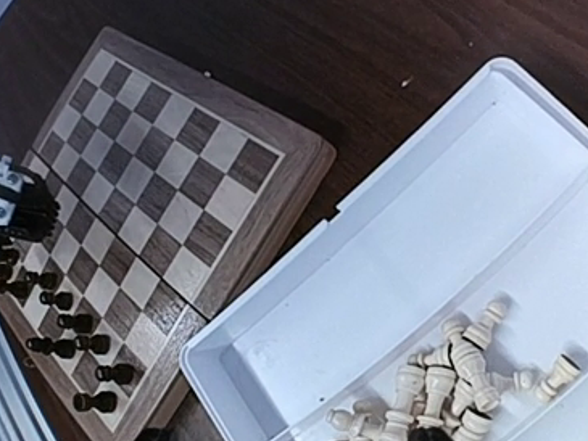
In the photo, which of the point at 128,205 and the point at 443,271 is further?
the point at 128,205

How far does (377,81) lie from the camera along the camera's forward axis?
372 millimetres

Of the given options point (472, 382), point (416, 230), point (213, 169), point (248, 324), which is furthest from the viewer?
point (213, 169)

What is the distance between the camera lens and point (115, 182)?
429mm

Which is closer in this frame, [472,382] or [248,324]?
[472,382]

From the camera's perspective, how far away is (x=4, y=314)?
18.27 inches

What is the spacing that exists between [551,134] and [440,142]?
0.07 meters

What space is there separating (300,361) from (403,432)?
0.09m

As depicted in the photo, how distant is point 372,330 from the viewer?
1.084 ft

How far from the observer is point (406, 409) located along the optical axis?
0.29 m

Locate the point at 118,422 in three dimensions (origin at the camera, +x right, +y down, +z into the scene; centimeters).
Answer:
(-12.8, 15.2, 37.4)

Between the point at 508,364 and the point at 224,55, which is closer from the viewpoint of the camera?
the point at 508,364

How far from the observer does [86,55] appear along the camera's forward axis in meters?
0.49

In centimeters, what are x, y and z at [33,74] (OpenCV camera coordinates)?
(-31.0, -16.8, 58.0)

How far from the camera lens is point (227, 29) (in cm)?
44.8

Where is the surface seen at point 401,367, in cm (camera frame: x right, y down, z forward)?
(6.1, 8.4, 30.1)

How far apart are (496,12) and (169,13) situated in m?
0.30

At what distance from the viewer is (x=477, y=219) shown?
0.32m

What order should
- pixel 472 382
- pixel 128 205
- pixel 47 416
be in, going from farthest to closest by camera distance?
pixel 47 416
pixel 128 205
pixel 472 382

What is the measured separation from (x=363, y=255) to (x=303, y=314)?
0.06 metres

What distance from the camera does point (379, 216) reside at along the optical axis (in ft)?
1.13

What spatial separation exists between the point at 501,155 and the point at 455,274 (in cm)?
7.8

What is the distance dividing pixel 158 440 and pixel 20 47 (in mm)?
669
